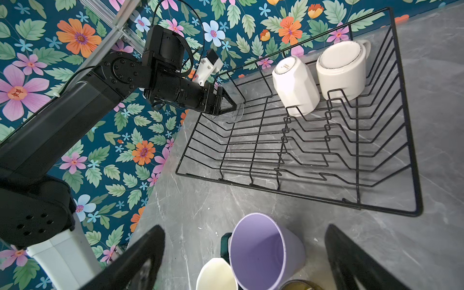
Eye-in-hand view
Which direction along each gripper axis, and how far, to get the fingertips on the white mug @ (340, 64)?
Right 18.2 cm, up 7.2 cm, forward 26.2 cm.
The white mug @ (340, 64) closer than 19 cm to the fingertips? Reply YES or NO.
NO.
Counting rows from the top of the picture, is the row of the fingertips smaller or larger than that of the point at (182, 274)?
Smaller.
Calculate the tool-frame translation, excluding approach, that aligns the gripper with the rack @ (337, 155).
Right 19.7 cm, down 8.5 cm.
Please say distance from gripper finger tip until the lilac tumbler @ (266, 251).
25.0 cm.
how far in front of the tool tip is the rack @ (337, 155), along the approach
22.5 cm.
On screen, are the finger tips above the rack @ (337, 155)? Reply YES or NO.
NO.
